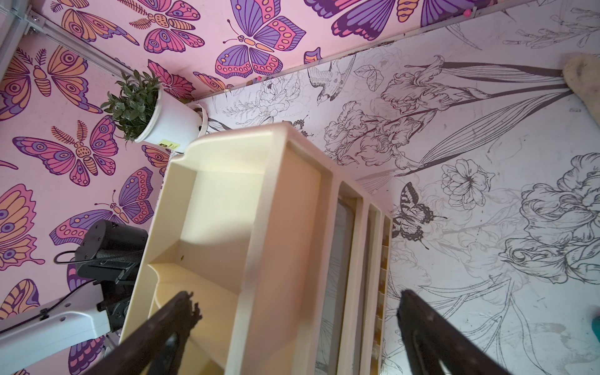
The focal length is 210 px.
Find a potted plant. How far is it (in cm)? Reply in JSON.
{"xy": [152, 119], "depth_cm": 53.0}
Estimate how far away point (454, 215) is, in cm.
27.9
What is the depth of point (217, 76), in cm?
63.0
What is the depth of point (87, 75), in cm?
61.7
